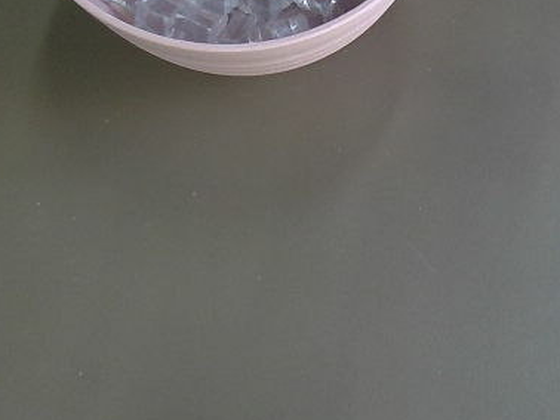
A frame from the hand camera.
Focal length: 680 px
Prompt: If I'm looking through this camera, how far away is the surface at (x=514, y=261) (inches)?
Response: 13.7 in.

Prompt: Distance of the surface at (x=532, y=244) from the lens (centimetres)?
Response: 35.0 cm.

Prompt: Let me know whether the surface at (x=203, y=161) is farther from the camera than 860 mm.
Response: No.

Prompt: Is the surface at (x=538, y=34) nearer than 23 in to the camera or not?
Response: Yes.

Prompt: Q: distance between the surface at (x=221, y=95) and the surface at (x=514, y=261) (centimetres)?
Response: 18.3 cm.

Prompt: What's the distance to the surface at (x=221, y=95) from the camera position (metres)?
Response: 0.385 m.

